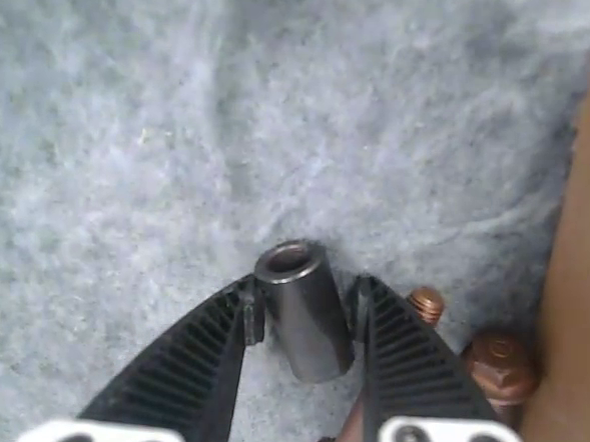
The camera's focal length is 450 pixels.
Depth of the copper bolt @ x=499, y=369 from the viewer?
4.6 in
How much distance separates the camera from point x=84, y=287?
4.9 in
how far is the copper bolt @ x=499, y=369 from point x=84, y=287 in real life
4.4 in
